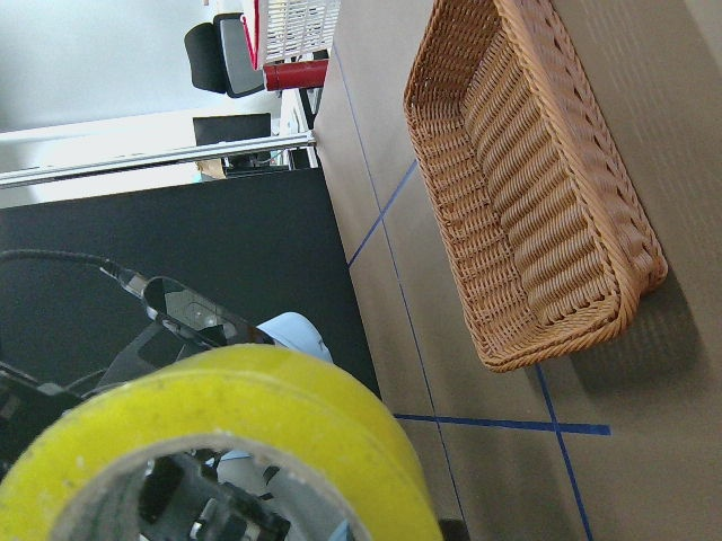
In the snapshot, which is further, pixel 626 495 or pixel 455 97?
pixel 455 97

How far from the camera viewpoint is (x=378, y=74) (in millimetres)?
895

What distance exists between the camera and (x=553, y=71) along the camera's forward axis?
40.6 cm

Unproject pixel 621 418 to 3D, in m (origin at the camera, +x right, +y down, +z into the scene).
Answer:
(0.231, 0.134, 0.466)

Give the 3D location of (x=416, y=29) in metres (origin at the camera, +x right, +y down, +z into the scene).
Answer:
(0.074, -0.327, 0.714)

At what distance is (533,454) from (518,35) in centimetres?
48.1

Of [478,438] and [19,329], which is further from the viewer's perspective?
[19,329]

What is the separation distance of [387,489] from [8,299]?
1.45 m

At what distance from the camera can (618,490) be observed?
0.49 metres

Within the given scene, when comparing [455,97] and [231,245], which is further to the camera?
[231,245]

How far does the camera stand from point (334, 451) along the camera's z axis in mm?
96

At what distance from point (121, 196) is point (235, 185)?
0.994 ft

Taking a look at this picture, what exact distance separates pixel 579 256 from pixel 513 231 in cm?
10.4

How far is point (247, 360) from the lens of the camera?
105mm

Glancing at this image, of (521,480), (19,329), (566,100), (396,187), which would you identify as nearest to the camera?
(566,100)

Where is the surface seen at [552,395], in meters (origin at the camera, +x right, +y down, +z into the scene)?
(0.207, 0.138, 0.569)

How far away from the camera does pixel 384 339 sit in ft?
4.02

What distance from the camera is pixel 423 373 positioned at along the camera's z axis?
986 millimetres

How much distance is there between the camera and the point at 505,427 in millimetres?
697

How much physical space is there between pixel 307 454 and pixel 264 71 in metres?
1.44

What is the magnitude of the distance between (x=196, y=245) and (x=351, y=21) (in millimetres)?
733

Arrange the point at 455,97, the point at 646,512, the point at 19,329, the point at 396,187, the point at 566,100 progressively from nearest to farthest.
the point at 566,100 < the point at 646,512 < the point at 455,97 < the point at 396,187 < the point at 19,329

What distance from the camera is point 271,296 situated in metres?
1.42
